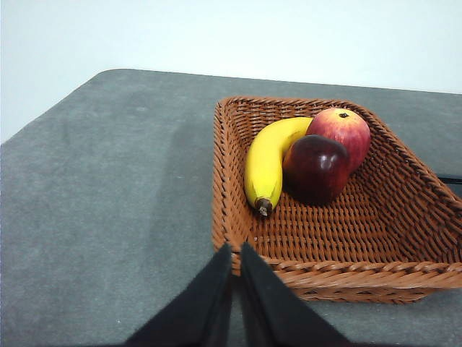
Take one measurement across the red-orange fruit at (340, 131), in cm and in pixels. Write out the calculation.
Actual size ≈ 6.8 cm
Endpoints: (319, 112), (365, 155)
Size in pixels = √((365 - 319)² + (155 - 112)²) = 63 px
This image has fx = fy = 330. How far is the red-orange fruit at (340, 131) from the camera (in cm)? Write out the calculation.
Distance = focal length × actual size / size in pixels = 330 × 6.8 / 63 = 35.6 cm
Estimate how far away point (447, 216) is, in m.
0.256
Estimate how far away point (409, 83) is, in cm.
72.3
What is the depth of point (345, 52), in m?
0.688
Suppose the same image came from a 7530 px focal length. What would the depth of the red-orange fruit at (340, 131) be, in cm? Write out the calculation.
Distance = focal length × actual size / size in pixels = 7530 × 6.8 / 63 = 812.8 cm
